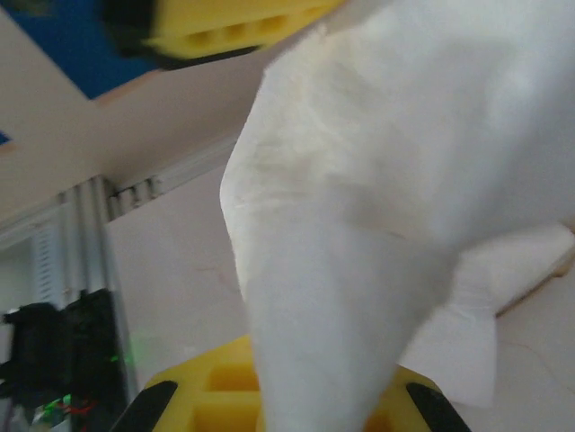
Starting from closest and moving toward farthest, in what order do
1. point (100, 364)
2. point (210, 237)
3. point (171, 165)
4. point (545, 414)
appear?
point (545, 414) < point (100, 364) < point (210, 237) < point (171, 165)

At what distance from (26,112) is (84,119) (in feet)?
0.222

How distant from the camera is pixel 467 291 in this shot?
0.364m

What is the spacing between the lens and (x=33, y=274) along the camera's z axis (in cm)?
53.6

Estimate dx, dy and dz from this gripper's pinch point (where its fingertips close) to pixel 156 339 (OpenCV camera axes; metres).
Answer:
(-0.164, 0.122, 0.350)

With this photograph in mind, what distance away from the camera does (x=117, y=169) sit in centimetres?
61.0

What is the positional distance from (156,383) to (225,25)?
95 millimetres

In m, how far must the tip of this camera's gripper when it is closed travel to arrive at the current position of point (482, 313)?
0.319

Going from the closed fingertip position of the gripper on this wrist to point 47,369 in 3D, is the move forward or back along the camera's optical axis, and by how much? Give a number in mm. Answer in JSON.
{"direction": "forward", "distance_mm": 235}

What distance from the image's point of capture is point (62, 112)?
486mm

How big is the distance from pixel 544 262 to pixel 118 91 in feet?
1.839

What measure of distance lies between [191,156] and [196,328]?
29.3 cm

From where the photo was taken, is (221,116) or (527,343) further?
(221,116)

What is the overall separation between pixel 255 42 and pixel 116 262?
47.9cm

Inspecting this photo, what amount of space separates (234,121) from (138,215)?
0.231 meters

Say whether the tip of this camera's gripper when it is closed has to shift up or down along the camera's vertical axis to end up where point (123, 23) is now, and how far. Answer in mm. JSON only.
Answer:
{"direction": "up", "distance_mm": 86}

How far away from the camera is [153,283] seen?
1.581 ft

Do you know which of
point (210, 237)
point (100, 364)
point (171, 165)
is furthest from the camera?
point (171, 165)

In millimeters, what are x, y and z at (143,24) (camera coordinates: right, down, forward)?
(-39, -52, 96)

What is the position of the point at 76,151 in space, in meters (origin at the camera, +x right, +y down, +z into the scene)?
(-0.326, -0.100, 0.547)

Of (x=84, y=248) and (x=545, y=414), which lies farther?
(x=84, y=248)

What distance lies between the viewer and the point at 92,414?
0.408 m

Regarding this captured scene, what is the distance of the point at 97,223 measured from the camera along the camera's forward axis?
553 mm

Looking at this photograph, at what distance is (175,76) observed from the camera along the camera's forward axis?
51.3cm

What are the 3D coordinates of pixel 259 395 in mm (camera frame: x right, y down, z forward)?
(-5, 31, 60)

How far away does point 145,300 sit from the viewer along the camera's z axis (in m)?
0.474

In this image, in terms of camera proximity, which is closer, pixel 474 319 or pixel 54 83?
pixel 474 319
